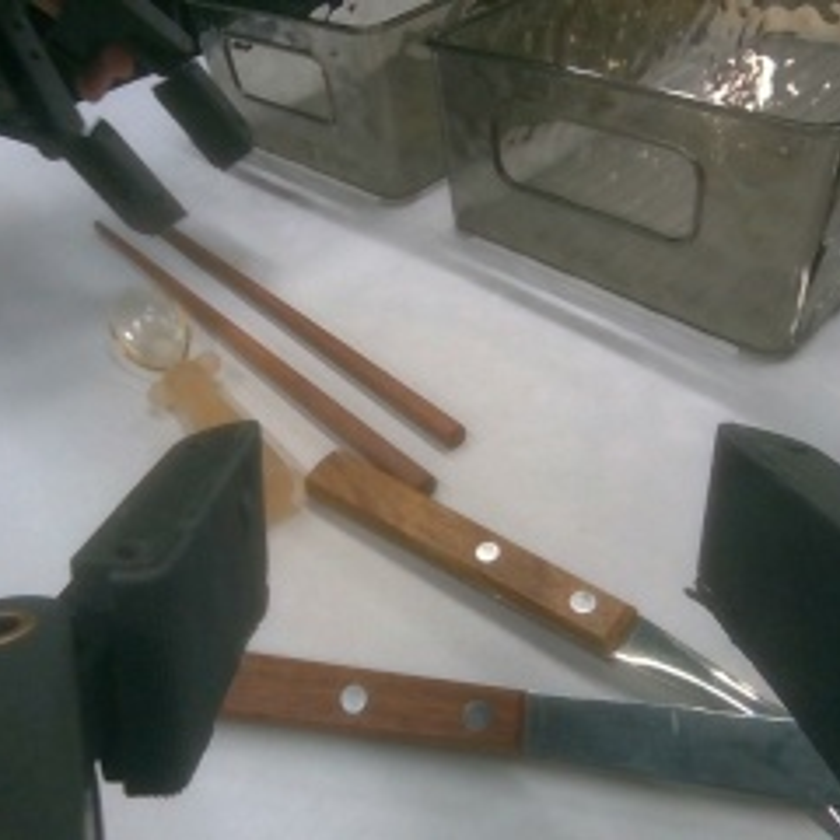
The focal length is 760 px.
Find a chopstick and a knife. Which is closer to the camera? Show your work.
Chopstick: pixel (404, 400), depth ≈ 24.6 cm
Knife: pixel (677, 743), depth ≈ 15.1 cm
Compare the depths: 15.1 < 24.6
Answer: knife
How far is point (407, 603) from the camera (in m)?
0.19
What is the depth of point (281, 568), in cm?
20.8
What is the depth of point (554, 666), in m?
0.18
